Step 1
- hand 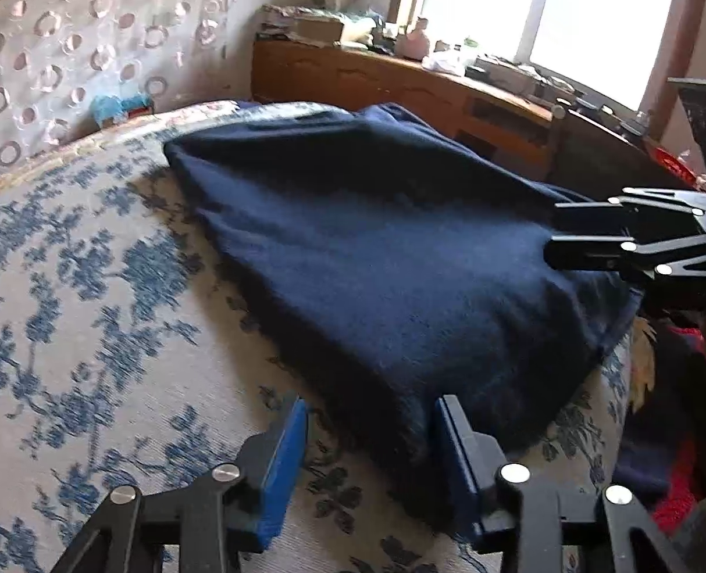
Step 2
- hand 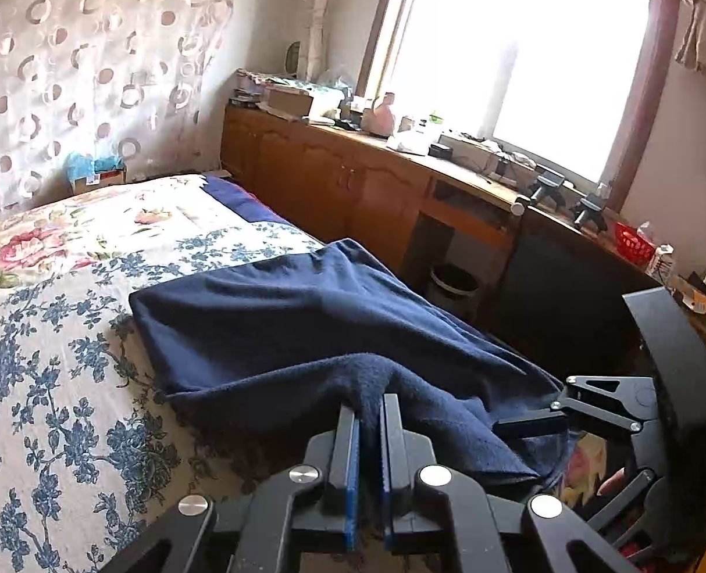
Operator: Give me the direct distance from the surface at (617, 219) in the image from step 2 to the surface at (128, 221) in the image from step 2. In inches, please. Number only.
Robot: 70.1
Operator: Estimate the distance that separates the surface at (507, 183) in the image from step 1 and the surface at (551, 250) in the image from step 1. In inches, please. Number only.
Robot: 3.4
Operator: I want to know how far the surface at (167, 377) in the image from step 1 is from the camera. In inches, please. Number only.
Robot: 5.3
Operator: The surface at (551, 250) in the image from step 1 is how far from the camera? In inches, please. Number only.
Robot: 6.4
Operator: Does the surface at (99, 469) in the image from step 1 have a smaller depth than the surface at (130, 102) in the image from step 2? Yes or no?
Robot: yes
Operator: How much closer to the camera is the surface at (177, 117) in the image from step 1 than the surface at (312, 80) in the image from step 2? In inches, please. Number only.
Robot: 29.1
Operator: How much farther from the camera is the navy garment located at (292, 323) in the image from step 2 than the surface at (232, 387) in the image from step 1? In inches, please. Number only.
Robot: 5.1
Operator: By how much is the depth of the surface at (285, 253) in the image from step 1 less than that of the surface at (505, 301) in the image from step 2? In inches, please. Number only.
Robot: 29.9
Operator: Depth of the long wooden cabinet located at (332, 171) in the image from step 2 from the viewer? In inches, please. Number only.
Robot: 64.2
